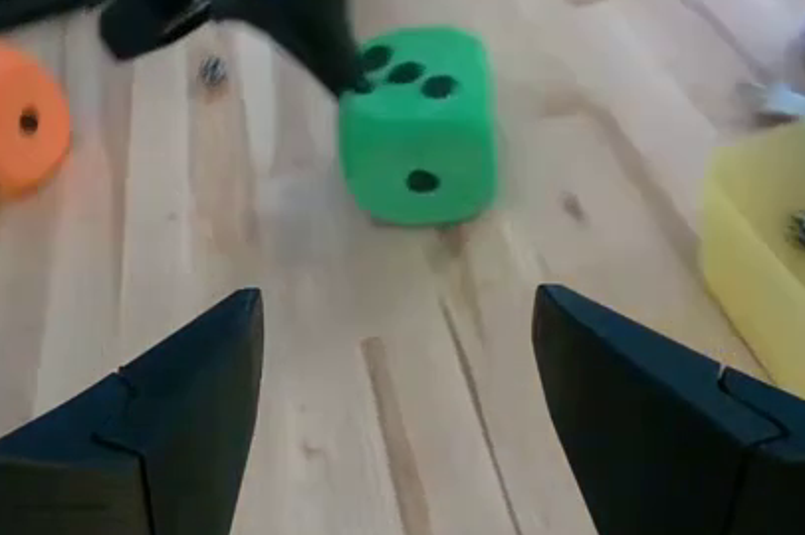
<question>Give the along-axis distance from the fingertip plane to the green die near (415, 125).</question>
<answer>Around 0.203 metres to go.</answer>
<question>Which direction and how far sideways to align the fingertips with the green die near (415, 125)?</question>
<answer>0.019 metres to the right, more or less.</answer>
